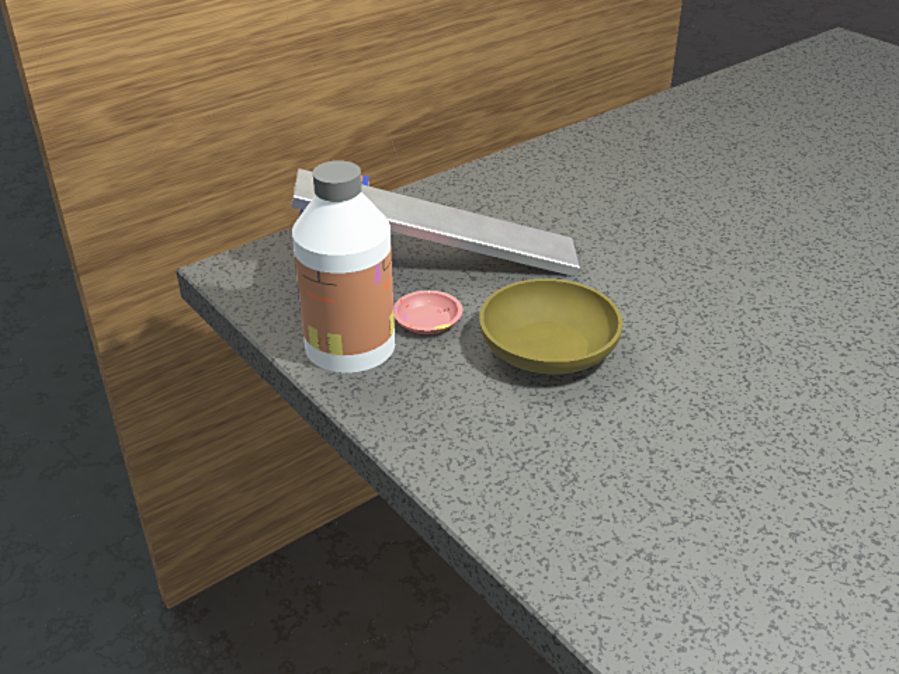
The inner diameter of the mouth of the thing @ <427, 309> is 4.4 centimetres.
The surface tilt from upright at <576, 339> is 89°.
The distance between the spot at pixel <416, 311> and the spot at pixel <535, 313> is 8.8 centimetres.
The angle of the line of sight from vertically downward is 53°.
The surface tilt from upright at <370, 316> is 0°.
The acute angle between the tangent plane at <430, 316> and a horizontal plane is 0°.
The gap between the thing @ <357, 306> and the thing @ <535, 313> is 5.9 centimetres.
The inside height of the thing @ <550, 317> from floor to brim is 2.3 centimetres.
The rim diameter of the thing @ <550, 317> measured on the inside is 9.2 centimetres.
